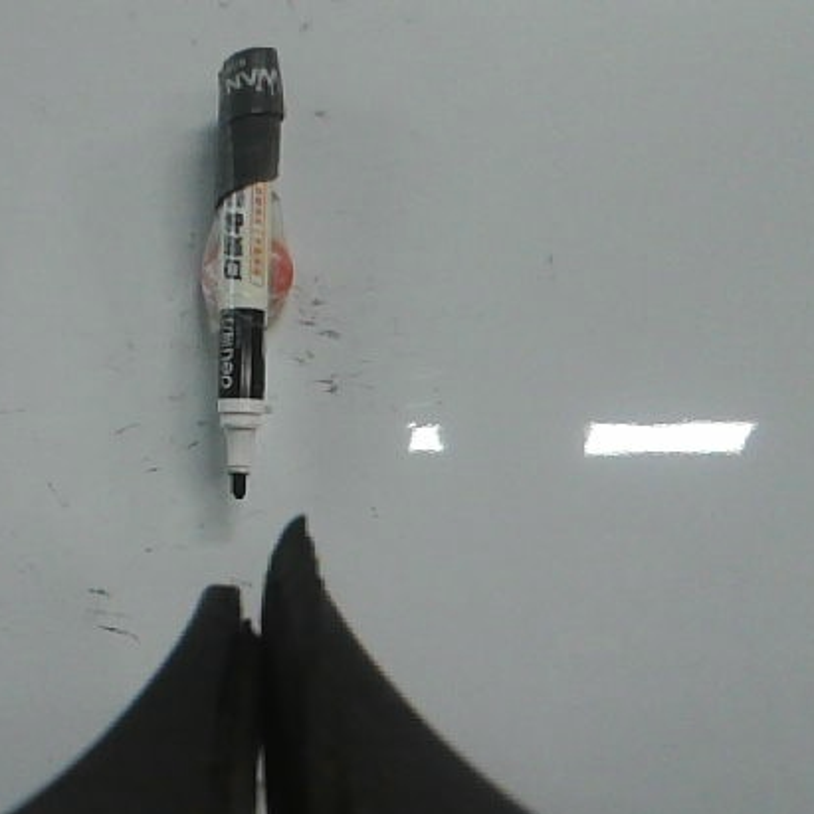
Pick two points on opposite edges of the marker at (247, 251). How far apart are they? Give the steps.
True size ≈ 13.1 cm
Edges: (247, 50), (247, 478)
Apparent size = 478 − 50 = 428 px
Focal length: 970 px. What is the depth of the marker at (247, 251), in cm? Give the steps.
Depth = focal length × true size / apparent size = 970 × 13.1 / 428 = 29.7 cm
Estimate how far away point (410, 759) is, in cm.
8.1
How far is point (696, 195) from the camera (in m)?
0.316
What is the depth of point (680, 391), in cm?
31.1
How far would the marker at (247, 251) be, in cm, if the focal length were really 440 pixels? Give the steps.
Depth = focal length × true size / apparent size = 440 × 13.1 / 428 = 13.5 cm
